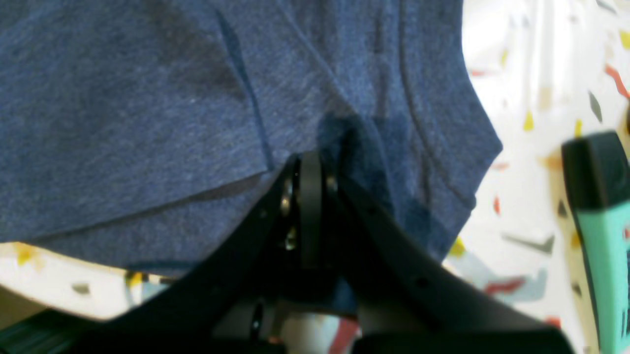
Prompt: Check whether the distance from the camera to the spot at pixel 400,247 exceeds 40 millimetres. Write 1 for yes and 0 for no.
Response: 1

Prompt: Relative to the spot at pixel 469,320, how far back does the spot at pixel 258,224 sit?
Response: Around 28 millimetres

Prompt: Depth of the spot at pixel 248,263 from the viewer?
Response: Around 63 millimetres

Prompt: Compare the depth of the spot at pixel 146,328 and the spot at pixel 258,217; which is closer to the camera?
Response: The spot at pixel 146,328

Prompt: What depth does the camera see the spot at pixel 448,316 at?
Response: Around 50 millimetres

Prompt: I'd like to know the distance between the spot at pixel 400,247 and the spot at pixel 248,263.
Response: Around 38 millimetres

